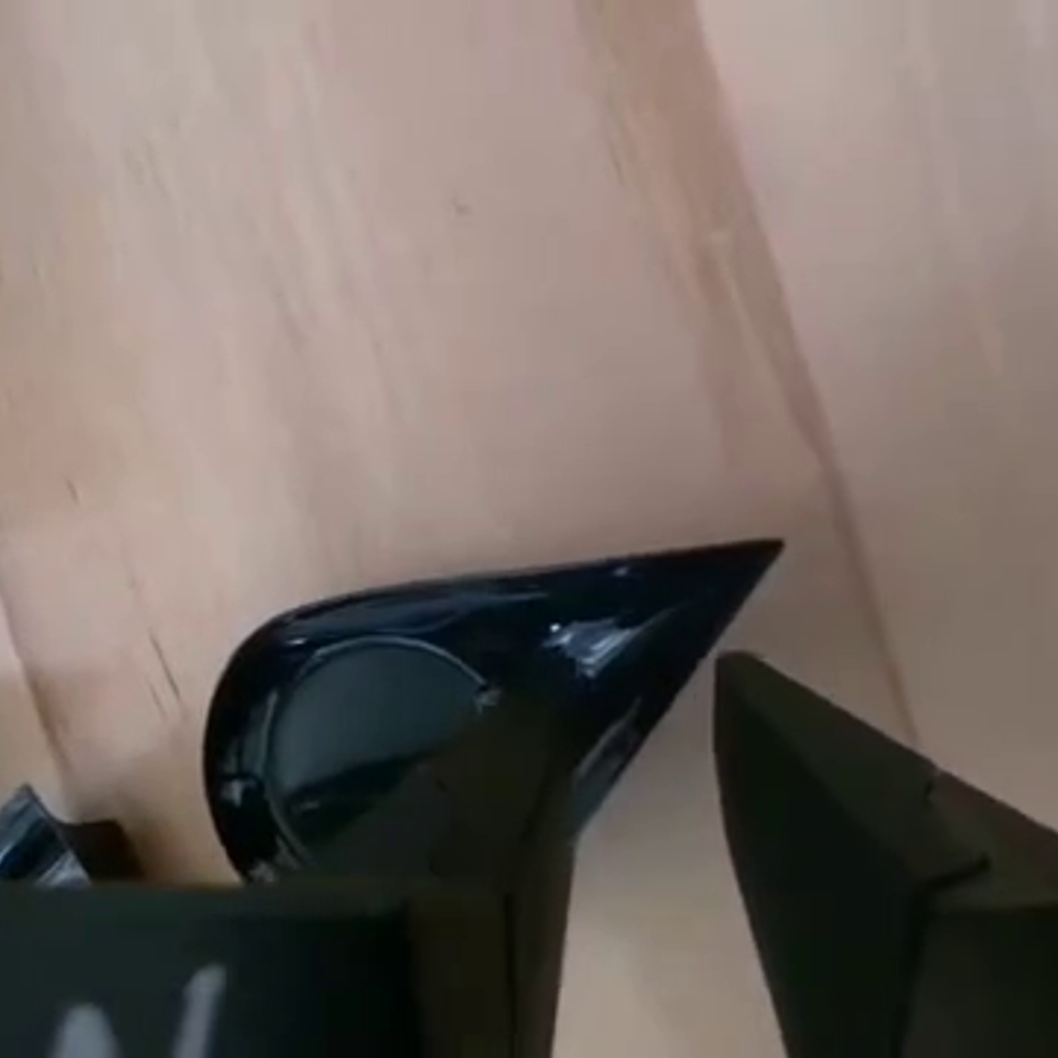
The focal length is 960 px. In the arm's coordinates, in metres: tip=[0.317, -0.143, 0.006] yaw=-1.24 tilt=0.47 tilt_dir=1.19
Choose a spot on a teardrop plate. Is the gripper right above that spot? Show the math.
Teardrop plate: pixel (362, 721)
Spot straight below the gripper: (650, 704)
Offset right in the picture ≈ -0.030 m
Offset up in the picture ≈ -0.001 m
Picture right, in the arm's axes = (cos(yaw), sin(yaw)) = (cos(-1.24), sin(-1.24)) = (0.325, -0.946)
Picture up, in the arm's axes = (-sin(yaw), cos(yaw)) = (0.946, 0.325)
Move = offset right · picture right + offset up · picture up = -0.030 · (0.325, -0.946) + (-0.001) · (0.946, 0.325) = (-0.011, 0.028) m
Goal = tip + move = (0.317, -0.143) + (-0.011, 0.028) = (0.306, -0.115) m
Length of the move = √((-0.011)² + 0.028²) = 0.030 m
Lined up (within 0.02 m)? 0.030 ≥ 0.02, so no
